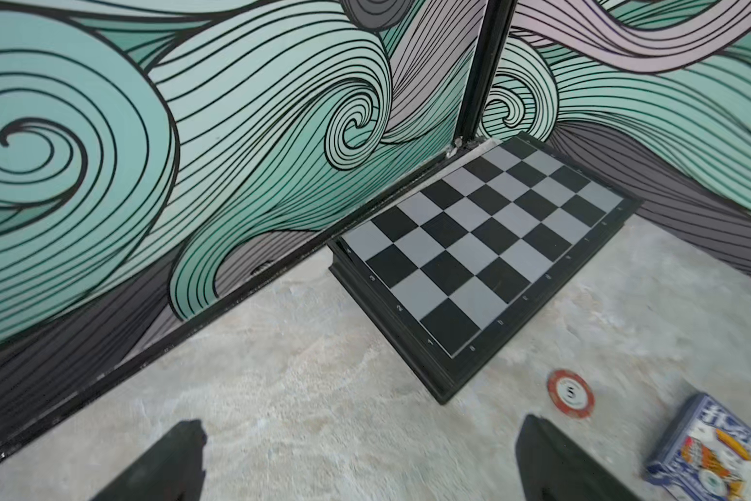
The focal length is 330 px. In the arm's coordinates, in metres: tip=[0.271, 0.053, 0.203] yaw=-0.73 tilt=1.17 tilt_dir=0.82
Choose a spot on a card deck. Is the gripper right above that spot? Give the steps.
Card deck: at (716, 467)
Spot straight below the gripper: (349, 500)
Offset right in the picture ≈ 0.284 m
Offset up in the picture ≈ 0.018 m
Picture right, in the arm's axes = (cos(yaw), sin(yaw)) = (cos(-0.73), sin(-0.73)) = (0.745, -0.667)
Picture up, in the arm's axes = (-sin(yaw), cos(yaw)) = (0.667, 0.745)
Move = offset right * picture right + offset up * picture up = 0.284 * (0.745, -0.667) + 0.018 * (0.667, 0.745) = (0.224, -0.176) m
Target = tip + move = (0.271, 0.053) + (0.224, -0.176) = (0.495, -0.123) m
Distance to move = sqrt(0.224^2 + (-0.176)^2) = 0.285 m
Lined up (within 0.02 m)? 0.285 >= 0.02, so no
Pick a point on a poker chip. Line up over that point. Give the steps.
Poker chip: at (570, 394)
Spot straight below the gripper: (349, 500)
Offset right in the picture ≈ 0.200 m
Offset up in the picture ≈ 0.073 m
Picture right, in the arm's axes = (cos(yaw), sin(yaw)) = (cos(-0.73), sin(-0.73)) = (0.745, -0.667)
Picture up, in the arm's axes = (-sin(yaw), cos(yaw)) = (0.667, 0.745)
Move = offset right * picture right + offset up * picture up = 0.200 * (0.745, -0.667) + 0.073 * (0.667, 0.745) = (0.198, -0.079) m
Target = tip + move = (0.271, 0.053) + (0.198, -0.079) = (0.469, -0.026) m
Distance to move = sqrt(0.198^2 + (-0.079)^2) = 0.213 m
Lined up to begin with (within 0.02 m)? 0.213 >= 0.02, so no
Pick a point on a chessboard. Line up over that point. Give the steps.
Chessboard: at (485, 247)
Spot straight below the gripper: (349, 500)
Offset right in the picture ≈ 0.141 m
Offset up in the picture ≈ 0.202 m
Picture right, in the arm's axes = (cos(yaw), sin(yaw)) = (cos(-0.73), sin(-0.73)) = (0.745, -0.667)
Picture up, in the arm's axes = (-sin(yaw), cos(yaw)) = (0.667, 0.745)
Move = offset right * picture right + offset up * picture up = 0.141 * (0.745, -0.667) + 0.202 * (0.667, 0.745) = (0.240, 0.056) m
Target = tip + move = (0.271, 0.053) + (0.240, 0.056) = (0.511, 0.109) m
Distance to move = sqrt(0.240^2 + 0.056^2) = 0.246 m
Lined up to begin with (within 0.02 m)? 0.246 >= 0.02, so no
